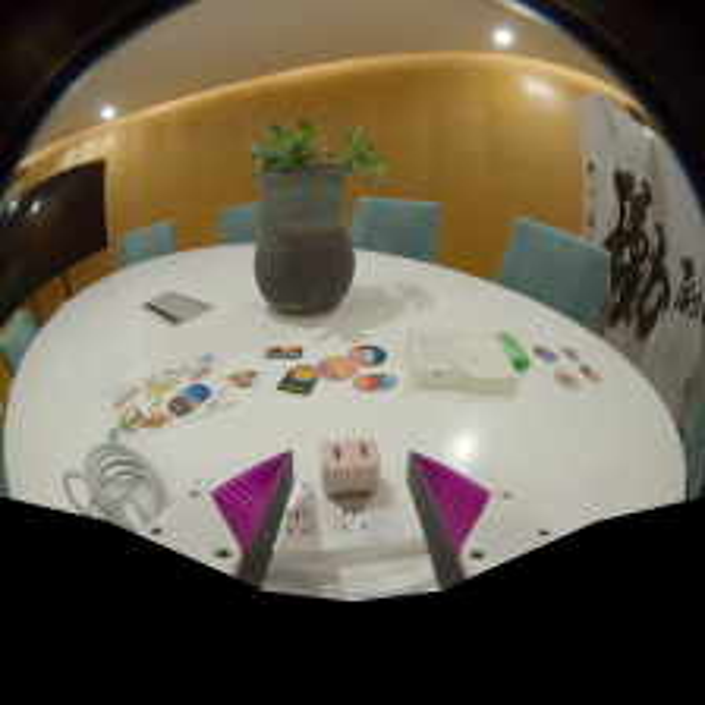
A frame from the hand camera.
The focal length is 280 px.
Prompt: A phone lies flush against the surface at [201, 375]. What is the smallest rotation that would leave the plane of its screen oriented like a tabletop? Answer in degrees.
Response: 1 deg

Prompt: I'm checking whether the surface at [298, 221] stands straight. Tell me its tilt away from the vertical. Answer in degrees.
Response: 4 deg

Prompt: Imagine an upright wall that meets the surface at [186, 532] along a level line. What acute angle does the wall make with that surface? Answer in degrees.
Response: 59 deg

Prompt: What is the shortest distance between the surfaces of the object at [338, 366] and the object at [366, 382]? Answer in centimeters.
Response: 1.3 centimetres

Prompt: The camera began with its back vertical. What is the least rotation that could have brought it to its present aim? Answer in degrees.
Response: 33 deg

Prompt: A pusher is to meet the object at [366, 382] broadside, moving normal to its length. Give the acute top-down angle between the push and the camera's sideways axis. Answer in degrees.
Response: 90 deg

